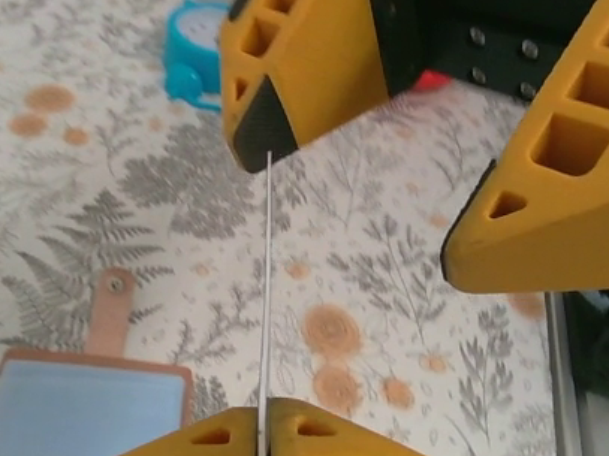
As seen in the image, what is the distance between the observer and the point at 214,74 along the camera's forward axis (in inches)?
20.62

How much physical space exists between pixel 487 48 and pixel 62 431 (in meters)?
0.250

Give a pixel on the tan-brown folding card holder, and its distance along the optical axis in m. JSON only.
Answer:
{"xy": [69, 432], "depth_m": 0.279}

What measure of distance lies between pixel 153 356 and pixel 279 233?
137 millimetres

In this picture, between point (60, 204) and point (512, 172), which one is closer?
point (512, 172)

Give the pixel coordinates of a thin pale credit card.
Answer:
(267, 292)

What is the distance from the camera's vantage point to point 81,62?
52.5cm

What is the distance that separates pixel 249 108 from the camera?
0.142m

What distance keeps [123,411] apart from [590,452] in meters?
0.280

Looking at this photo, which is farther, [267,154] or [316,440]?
[267,154]

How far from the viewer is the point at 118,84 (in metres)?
0.515

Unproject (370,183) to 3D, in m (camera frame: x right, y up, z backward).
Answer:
(0.055, 0.038, -0.503)

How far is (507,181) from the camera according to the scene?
0.109 meters

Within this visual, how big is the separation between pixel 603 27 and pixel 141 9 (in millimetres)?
596

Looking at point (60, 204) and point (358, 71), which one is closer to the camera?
point (358, 71)

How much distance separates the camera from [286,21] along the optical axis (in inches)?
5.69

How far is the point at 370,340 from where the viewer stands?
15.25 inches

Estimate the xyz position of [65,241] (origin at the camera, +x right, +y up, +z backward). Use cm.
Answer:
(-15.9, -0.9, -37.8)

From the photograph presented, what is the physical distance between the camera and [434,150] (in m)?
0.562

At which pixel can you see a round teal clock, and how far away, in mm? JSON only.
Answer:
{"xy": [198, 39], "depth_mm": 540}
